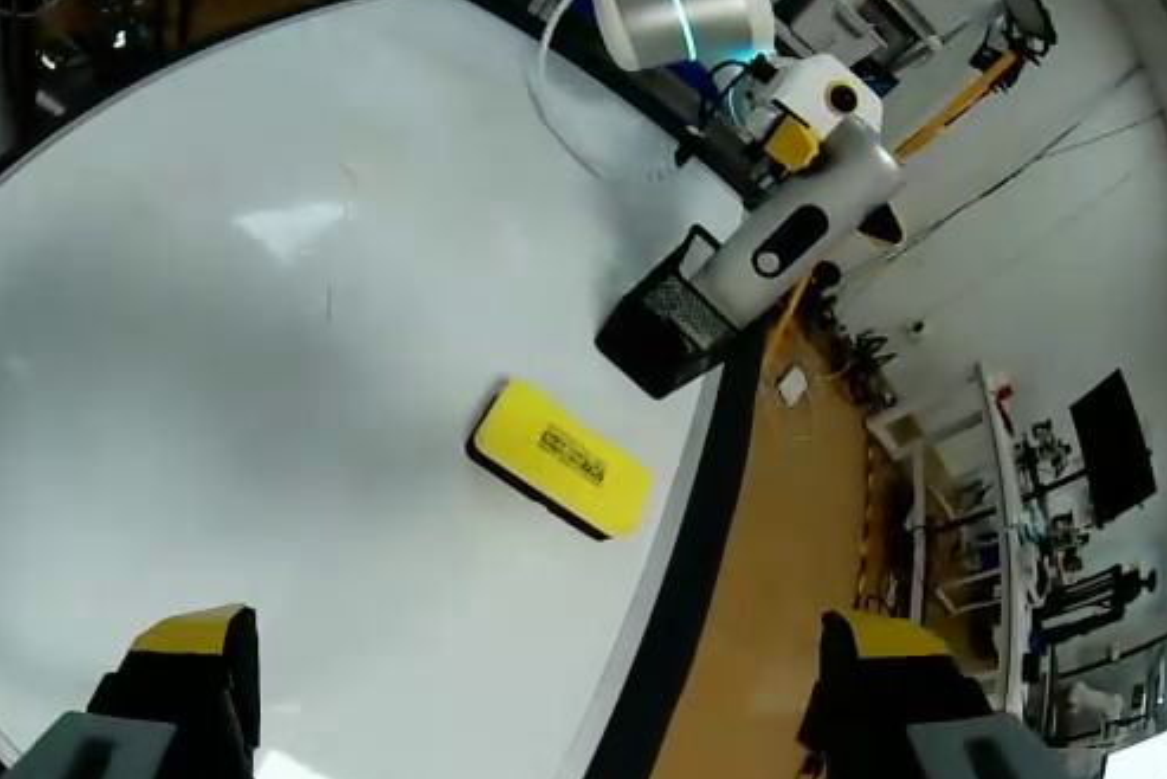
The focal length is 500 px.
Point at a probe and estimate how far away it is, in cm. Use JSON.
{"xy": [806, 221], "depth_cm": 23.6}
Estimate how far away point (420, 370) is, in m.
0.30
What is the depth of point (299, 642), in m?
0.20
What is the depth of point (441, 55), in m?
0.45
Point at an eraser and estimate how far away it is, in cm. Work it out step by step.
Pixel: (557, 458)
Endpoints: (486, 410), (640, 516)
Size in the image = √((640 − 486)² + (516 − 410)²) = 187 px
True size ≈ 11.3 cm
Distance from the camera = focal length × true size / size in the image = 500 × 11.3 / 187 = 30.2 cm
